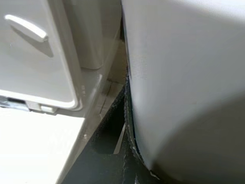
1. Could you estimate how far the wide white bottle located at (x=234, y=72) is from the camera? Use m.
Approximately 0.042 m
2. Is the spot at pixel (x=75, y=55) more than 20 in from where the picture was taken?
No
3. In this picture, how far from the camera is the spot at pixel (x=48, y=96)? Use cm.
Approximately 43.1 cm
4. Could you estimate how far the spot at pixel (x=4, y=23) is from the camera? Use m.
Approximately 0.334 m
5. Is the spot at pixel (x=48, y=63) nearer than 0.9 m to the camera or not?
Yes
